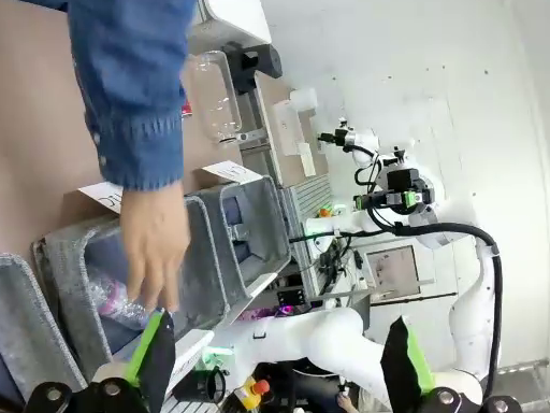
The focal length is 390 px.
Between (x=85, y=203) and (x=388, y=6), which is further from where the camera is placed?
(x=388, y=6)

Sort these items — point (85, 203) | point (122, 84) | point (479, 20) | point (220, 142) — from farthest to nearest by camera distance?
point (479, 20), point (220, 142), point (85, 203), point (122, 84)

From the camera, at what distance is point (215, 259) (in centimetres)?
63.4

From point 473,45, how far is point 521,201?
1.24 metres

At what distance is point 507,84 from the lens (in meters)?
2.49

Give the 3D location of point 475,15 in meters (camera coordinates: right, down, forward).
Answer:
(1.528, -1.492, 2.463)

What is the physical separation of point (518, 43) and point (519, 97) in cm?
43.1

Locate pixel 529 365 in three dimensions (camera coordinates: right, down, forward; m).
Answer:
(2.349, 1.374, 2.804)

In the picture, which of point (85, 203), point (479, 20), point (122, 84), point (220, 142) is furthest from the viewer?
point (479, 20)

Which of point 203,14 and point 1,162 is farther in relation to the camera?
point 203,14

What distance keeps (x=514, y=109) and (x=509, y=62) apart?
14.17 inches

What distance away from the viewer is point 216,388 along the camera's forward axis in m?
0.81

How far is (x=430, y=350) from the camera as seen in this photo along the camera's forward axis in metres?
3.00

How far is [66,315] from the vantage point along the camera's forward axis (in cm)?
39.2

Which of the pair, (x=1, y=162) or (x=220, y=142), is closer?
(x=1, y=162)

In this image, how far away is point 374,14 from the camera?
2.67 m

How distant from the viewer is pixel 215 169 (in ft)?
2.74

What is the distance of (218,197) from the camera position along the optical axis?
67.5 cm

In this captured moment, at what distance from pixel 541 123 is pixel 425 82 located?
975 mm

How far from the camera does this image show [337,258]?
227.1cm

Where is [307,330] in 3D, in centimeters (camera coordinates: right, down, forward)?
(7.4, 27.3, 82.4)

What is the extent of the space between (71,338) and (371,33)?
291.9 centimetres

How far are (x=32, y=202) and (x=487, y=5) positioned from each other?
10.473 feet
